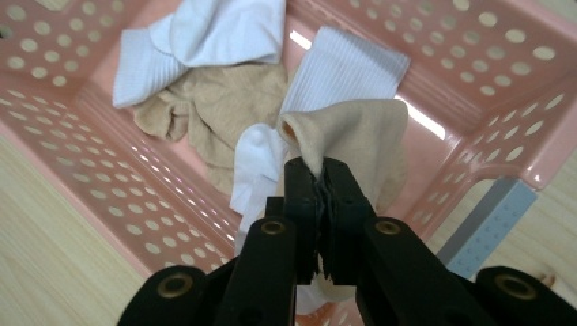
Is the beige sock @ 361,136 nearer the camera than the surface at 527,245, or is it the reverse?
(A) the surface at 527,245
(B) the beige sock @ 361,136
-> B
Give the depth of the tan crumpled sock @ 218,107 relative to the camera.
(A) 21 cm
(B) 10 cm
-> A
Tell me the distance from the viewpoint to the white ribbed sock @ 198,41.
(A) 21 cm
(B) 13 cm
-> A
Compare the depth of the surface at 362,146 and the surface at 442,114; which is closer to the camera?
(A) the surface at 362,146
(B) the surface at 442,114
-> A
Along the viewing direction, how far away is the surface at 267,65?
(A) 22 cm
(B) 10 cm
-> A
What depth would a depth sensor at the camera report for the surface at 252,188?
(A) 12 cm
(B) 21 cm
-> B
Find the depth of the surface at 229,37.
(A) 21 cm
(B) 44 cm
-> A
